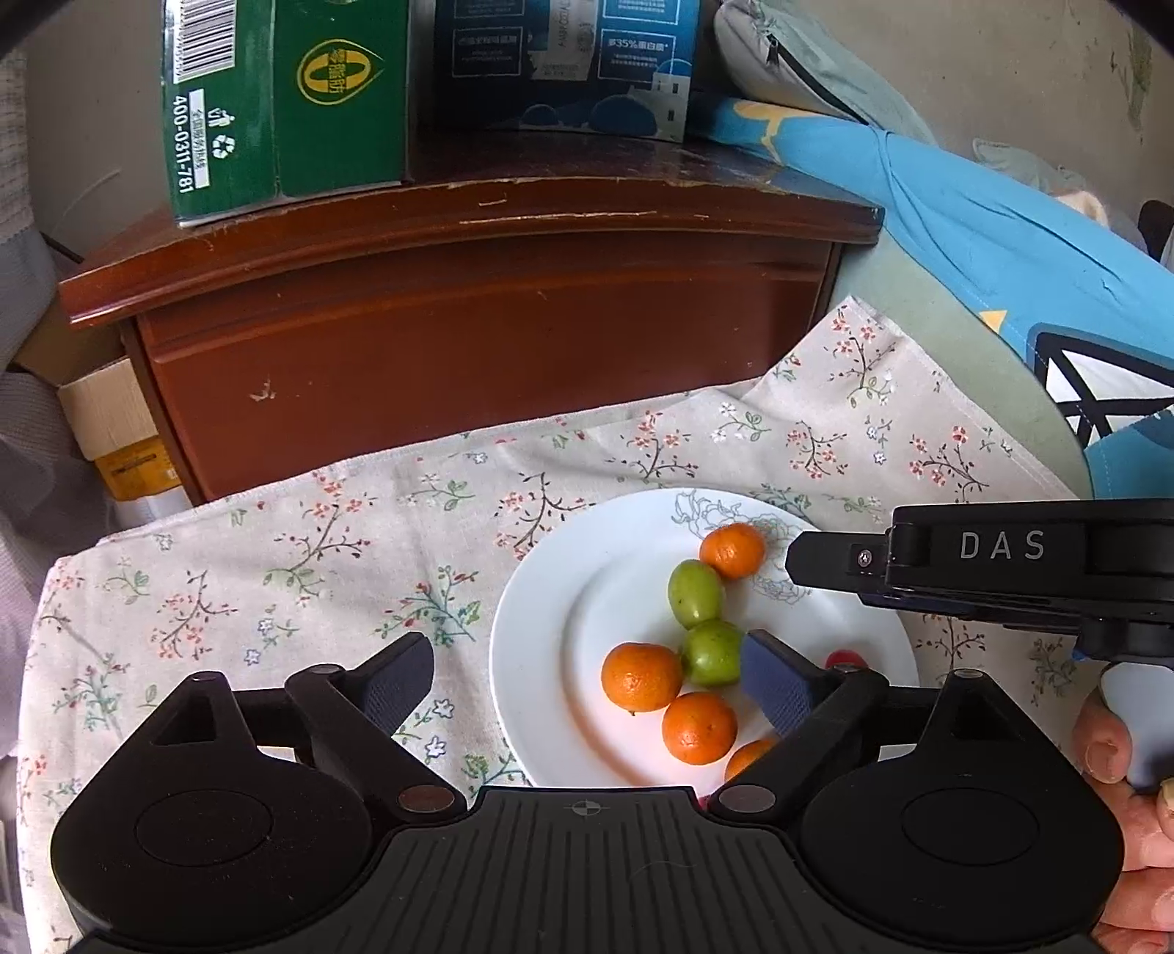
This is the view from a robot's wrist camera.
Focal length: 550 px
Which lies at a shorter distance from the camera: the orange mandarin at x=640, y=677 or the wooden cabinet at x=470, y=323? The orange mandarin sits closer.
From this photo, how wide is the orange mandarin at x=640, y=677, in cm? Something like 3.2 cm.
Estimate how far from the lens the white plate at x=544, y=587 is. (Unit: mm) Its depth is about 251 mm.
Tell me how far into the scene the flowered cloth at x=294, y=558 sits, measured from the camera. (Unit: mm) It's roughly 262 mm from the lens.
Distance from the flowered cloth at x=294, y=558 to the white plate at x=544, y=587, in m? ~0.137 m
